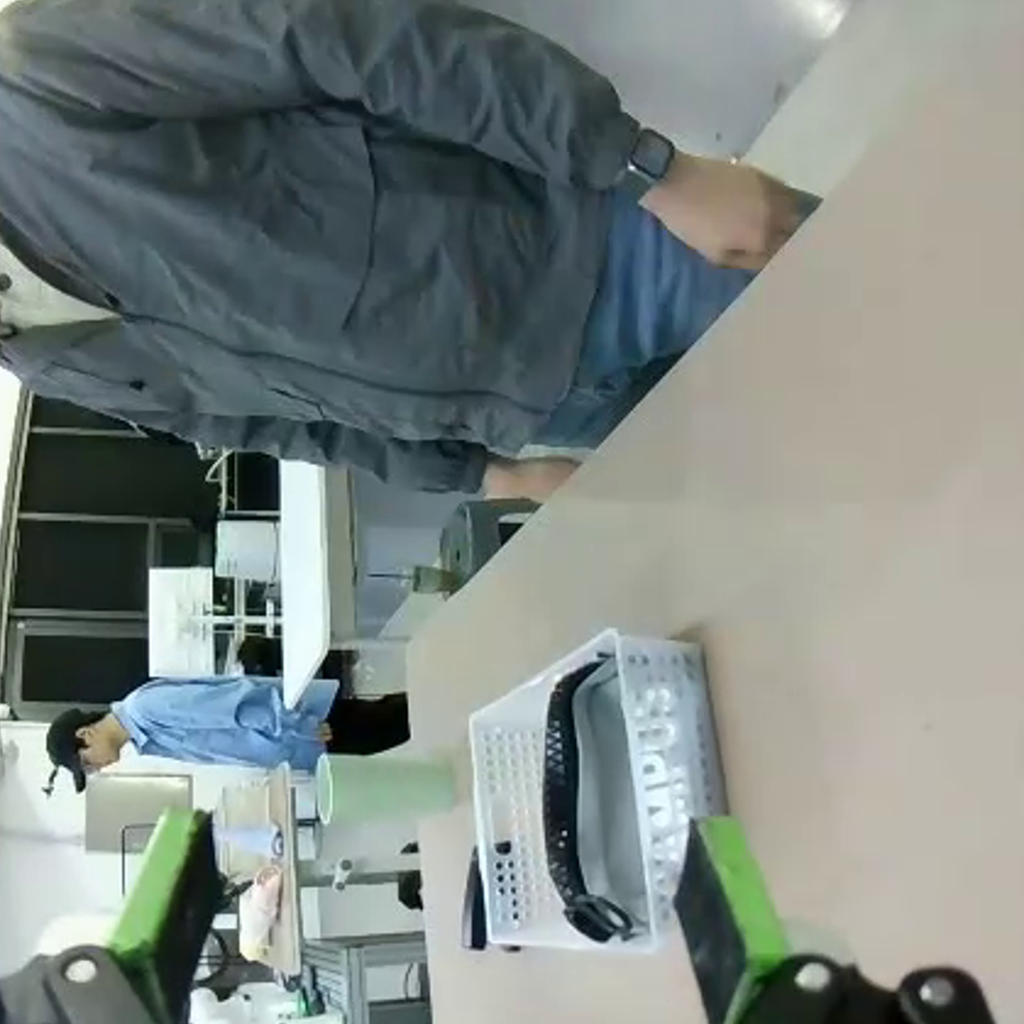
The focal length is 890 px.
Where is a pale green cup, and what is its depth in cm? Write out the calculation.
Pixel: (380, 788)
Opposite edges: (386, 756), (386, 819)
Size in pixels = 819 - 756 = 63 px
Actual size ≈ 7.8 cm
Distance from the camera = focal length · actual size / size in pixels = 890 · 7.8 / 63 = 110.2 cm
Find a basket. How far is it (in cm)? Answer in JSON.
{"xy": [656, 785], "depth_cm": 53.0}
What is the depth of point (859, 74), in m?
1.317
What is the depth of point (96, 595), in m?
5.373
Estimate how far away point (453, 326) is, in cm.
70.4
